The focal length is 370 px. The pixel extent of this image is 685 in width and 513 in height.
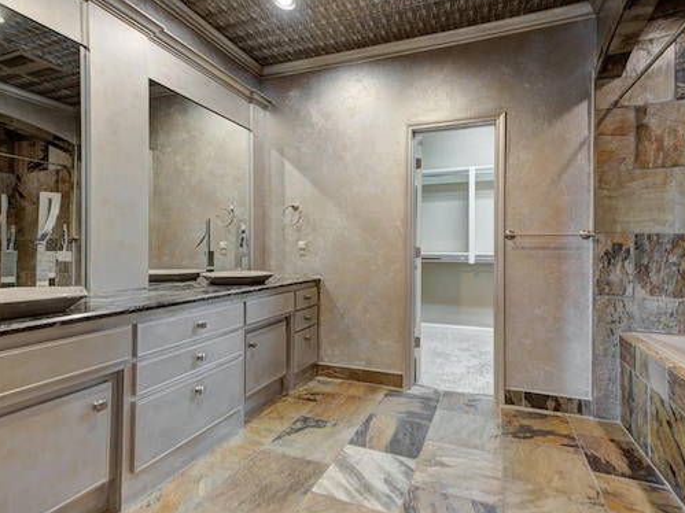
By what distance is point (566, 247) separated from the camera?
238 centimetres

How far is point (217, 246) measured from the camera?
9.53 feet

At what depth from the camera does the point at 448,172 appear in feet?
15.1

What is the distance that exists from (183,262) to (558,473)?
2.49 meters

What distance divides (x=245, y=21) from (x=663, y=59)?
8.93 feet

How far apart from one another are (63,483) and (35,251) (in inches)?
41.5

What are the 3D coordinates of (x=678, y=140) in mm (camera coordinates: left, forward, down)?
(-2036, 2108, -700)

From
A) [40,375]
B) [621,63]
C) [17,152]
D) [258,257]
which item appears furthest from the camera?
[258,257]

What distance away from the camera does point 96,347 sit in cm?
147

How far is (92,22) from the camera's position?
6.62ft

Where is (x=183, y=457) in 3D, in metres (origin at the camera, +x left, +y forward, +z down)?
(0.76, 1.86, 0.97)

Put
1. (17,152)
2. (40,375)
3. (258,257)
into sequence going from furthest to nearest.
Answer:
(258,257)
(17,152)
(40,375)

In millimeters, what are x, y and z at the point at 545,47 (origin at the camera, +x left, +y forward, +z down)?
(-1378, 2427, -1410)

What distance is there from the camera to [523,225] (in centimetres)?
248

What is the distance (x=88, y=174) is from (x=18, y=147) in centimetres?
27

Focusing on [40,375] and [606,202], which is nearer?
[40,375]

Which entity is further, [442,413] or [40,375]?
[442,413]

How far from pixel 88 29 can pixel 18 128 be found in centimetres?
62

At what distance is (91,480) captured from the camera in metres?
1.48

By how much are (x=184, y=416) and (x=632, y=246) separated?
271 cm

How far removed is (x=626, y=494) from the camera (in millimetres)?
1543

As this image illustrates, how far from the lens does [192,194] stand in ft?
8.83

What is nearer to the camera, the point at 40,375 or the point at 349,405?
the point at 40,375
